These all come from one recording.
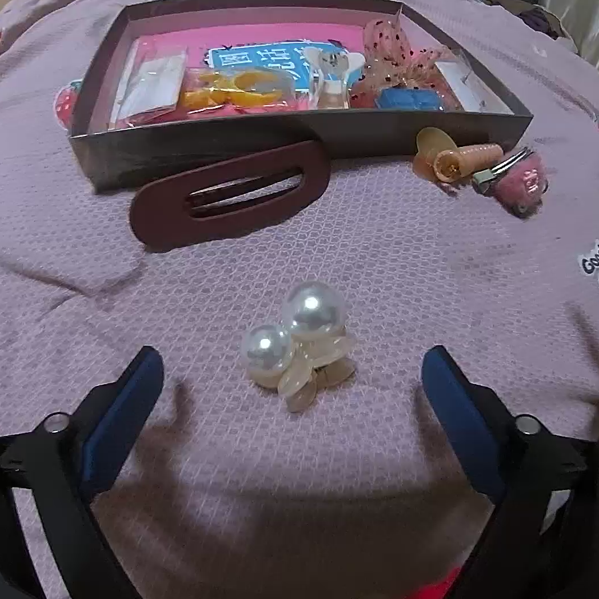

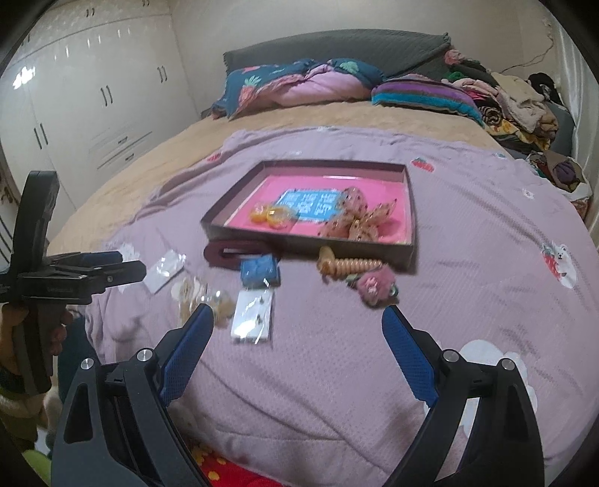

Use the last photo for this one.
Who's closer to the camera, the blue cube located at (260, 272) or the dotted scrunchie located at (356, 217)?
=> It's the blue cube.
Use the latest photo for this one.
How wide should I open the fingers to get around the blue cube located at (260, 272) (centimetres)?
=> It's about 4.7 cm across.
